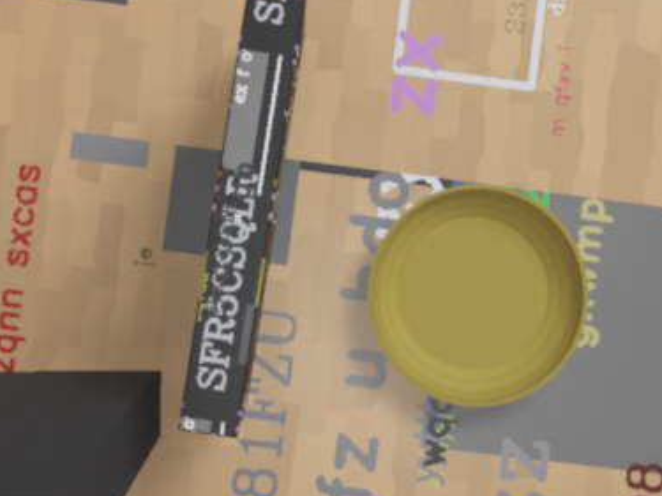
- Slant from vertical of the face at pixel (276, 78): 90°
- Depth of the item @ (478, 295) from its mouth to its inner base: 1.4 cm
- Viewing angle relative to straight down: 3°
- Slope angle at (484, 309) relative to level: 0°
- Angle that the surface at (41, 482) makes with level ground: 90°
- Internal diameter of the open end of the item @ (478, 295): 9.9 cm
